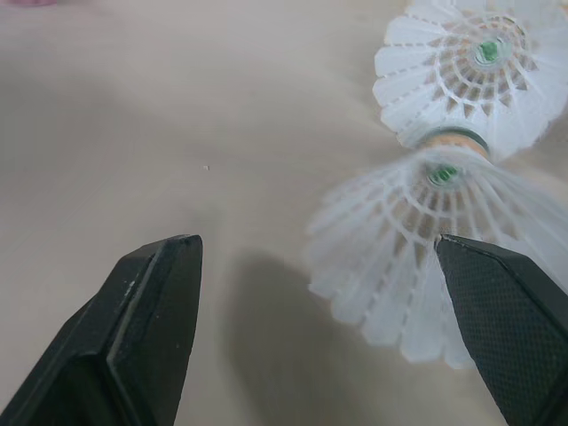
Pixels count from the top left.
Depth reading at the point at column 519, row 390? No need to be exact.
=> roughly 7 cm
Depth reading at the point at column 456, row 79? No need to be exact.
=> roughly 14 cm
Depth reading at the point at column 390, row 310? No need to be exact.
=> roughly 11 cm
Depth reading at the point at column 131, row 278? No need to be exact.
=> roughly 7 cm
